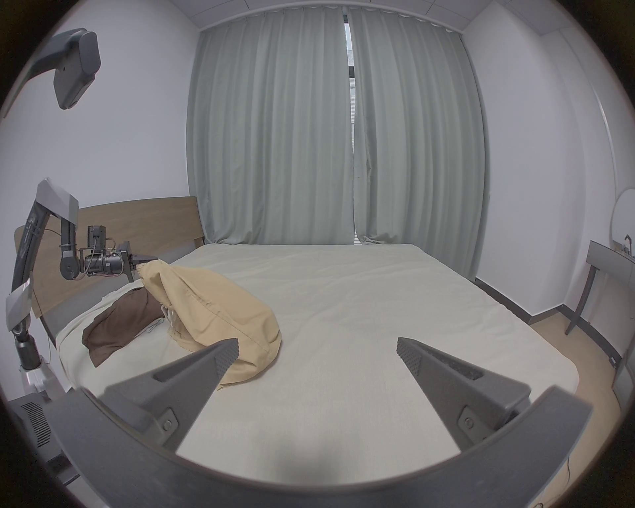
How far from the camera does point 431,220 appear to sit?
1.35m

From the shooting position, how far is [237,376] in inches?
12.02

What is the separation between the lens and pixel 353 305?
604mm

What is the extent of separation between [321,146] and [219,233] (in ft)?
3.93

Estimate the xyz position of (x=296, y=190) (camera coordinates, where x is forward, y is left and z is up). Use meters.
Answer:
(1.352, 0.171, 0.526)

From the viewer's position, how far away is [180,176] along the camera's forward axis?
1228 millimetres

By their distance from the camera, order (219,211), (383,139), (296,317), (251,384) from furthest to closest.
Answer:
(219,211)
(383,139)
(296,317)
(251,384)

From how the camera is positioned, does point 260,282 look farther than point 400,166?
No

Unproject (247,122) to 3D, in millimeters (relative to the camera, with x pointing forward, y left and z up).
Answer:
(1178, 590, 1125)

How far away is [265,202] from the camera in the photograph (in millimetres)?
1423

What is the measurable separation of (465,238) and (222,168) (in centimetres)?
234.7

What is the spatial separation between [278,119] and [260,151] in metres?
0.30

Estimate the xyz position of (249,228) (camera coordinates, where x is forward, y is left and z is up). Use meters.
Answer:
(1.455, 0.602, 0.233)

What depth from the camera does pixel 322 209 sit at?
139.9cm

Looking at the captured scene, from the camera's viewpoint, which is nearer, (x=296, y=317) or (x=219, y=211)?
(x=296, y=317)

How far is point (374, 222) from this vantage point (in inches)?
55.10

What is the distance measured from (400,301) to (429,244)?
1.11 m

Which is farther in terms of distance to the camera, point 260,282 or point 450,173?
point 450,173

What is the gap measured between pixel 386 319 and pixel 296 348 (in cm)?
29.8

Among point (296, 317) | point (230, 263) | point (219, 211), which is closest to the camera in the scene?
point (296, 317)

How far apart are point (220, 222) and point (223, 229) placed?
0.220ft

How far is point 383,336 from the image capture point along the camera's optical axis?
17.53 inches

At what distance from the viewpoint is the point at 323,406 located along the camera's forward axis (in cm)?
26.9
